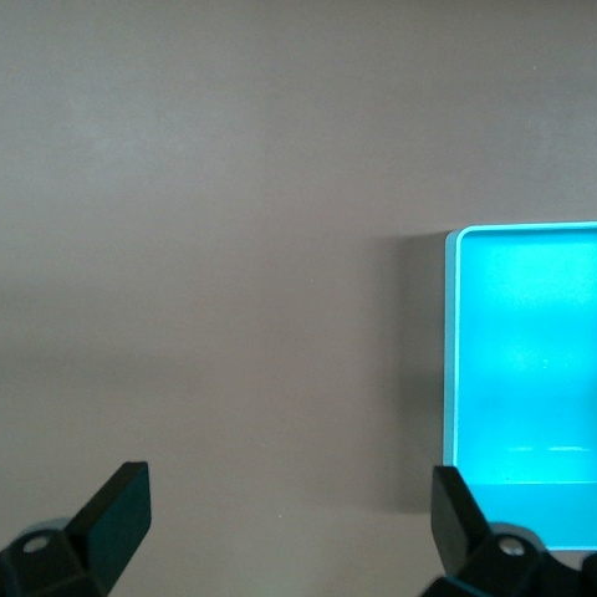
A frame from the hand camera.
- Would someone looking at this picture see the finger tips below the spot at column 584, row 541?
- No.
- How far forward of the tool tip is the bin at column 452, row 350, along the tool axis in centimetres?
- 29.0 centimetres.
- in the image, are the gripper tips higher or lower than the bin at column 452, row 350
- Lower.
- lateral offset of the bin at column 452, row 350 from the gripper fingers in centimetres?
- Right: 13.1 centimetres.
